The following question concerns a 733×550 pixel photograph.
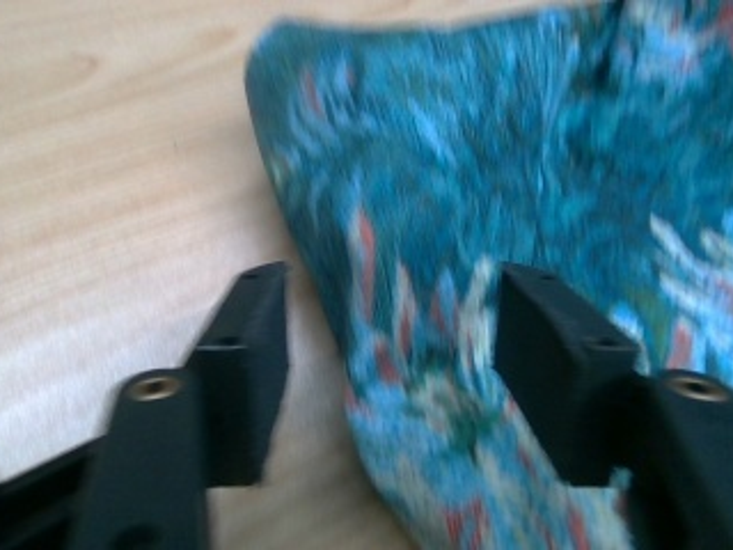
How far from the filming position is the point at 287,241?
140mm

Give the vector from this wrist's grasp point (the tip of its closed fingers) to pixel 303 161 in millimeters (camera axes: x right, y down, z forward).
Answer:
(-21, -37, 14)

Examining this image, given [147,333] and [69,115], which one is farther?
[69,115]

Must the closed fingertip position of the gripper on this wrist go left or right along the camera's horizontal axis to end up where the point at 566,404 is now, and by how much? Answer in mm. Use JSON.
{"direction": "right", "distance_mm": 24}

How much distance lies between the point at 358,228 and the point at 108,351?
0.065 meters

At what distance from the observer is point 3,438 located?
0.326ft

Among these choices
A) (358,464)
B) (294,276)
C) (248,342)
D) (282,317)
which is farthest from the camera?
(294,276)

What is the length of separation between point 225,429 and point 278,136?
0.277ft

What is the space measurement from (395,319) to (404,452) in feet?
0.090

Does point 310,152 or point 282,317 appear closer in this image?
point 282,317

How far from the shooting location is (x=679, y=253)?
151mm

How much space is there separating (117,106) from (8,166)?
3.7cm

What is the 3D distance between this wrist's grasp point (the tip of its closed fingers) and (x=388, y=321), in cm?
0.9

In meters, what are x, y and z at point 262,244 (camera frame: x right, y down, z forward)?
(-0.029, -0.009, 0.138)

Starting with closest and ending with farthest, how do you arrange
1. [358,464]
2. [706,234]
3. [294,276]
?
1. [358,464]
2. [294,276]
3. [706,234]

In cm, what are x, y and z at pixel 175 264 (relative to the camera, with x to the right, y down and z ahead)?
(-5.1, -0.3, 12.9)

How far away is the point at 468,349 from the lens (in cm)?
10.2

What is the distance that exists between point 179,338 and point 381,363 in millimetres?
53

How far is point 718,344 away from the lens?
136mm

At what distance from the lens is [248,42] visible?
0.596ft

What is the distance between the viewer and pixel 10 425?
101 millimetres

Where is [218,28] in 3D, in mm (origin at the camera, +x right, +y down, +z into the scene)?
(-55, -92, 182)

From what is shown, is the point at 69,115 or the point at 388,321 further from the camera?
the point at 69,115

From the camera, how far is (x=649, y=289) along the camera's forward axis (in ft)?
0.462

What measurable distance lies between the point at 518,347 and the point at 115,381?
0.088 meters

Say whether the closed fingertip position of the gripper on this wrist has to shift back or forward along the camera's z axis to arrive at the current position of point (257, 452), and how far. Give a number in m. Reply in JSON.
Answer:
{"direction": "back", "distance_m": 0.041}

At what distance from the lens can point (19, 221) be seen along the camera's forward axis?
0.125 m
